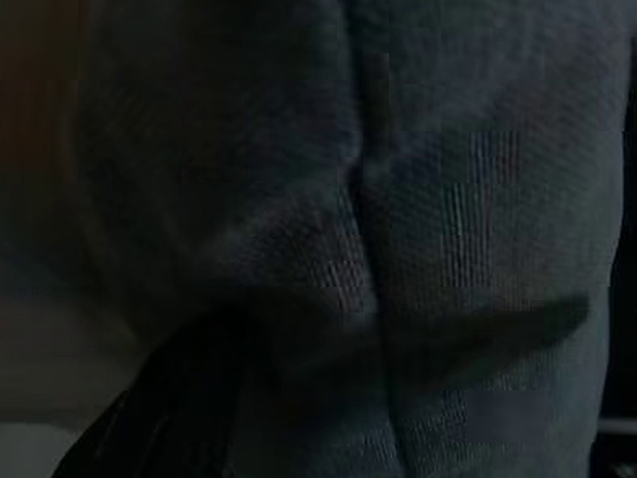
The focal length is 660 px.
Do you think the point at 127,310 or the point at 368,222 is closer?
the point at 368,222

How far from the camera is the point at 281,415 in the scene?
0.11 metres

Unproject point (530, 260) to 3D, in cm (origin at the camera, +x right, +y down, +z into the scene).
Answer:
(2.9, 0.3, 8.8)

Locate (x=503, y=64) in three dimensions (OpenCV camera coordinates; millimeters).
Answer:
(20, -19, 69)

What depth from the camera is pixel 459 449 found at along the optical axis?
113mm

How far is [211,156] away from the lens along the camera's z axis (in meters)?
0.08

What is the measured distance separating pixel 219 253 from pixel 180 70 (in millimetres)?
23

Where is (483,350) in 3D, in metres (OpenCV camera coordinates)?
(0.025, 0.017, 0.099)

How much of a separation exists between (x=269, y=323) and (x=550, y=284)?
0.04 metres

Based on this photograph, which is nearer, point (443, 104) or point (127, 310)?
point (443, 104)

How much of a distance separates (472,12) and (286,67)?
0.063 feet

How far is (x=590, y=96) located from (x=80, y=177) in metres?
0.07

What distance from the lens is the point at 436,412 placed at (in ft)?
0.35

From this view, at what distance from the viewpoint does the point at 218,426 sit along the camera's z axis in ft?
0.30

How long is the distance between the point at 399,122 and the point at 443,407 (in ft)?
0.18

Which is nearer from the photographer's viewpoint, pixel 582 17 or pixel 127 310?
pixel 582 17

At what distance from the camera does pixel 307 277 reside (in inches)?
3.35

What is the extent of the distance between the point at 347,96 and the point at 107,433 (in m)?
0.05

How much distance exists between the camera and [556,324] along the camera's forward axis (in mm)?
98

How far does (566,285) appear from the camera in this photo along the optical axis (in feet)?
0.31

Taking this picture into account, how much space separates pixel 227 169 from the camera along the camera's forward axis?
3.04 inches
